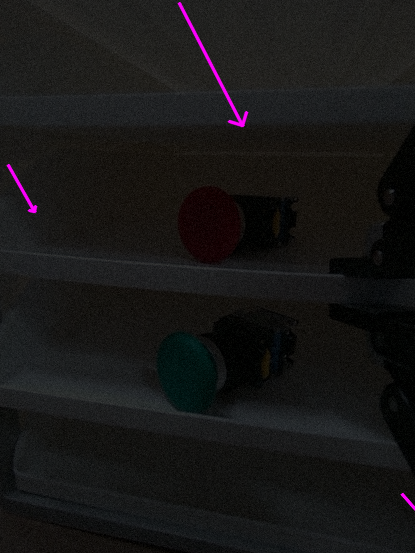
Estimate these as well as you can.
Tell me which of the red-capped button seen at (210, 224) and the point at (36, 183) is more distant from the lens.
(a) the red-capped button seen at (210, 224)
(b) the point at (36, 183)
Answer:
(b) the point at (36, 183)
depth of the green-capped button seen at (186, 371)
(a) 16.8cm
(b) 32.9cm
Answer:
(a) 16.8cm
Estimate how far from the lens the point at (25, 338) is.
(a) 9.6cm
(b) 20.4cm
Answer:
(b) 20.4cm
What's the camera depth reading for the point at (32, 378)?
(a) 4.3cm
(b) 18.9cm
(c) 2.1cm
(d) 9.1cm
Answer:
(b) 18.9cm
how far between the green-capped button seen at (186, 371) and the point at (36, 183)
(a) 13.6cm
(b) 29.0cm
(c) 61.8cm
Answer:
(a) 13.6cm
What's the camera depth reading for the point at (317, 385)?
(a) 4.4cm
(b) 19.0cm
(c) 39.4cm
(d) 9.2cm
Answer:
(b) 19.0cm
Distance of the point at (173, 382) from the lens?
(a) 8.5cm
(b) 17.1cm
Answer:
(b) 17.1cm
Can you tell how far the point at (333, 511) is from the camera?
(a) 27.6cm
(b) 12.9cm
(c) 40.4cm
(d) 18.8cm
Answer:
(d) 18.8cm
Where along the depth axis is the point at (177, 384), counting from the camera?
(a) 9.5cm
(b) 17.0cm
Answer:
(b) 17.0cm
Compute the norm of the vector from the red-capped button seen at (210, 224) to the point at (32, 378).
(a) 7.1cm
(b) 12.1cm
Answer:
(b) 12.1cm
